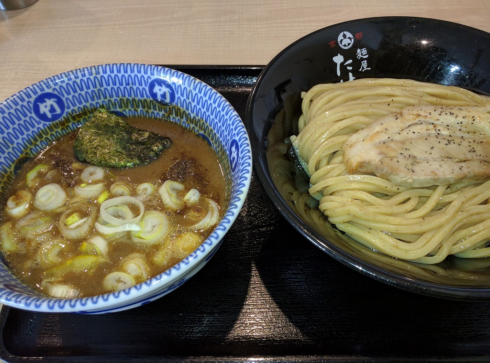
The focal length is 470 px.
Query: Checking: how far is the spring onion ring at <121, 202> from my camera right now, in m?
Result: 0.292
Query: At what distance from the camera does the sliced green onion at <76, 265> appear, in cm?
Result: 27.0
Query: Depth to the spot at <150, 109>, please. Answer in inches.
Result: 13.2
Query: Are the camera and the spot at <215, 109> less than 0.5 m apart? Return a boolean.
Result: True
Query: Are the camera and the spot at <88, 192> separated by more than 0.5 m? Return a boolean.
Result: False
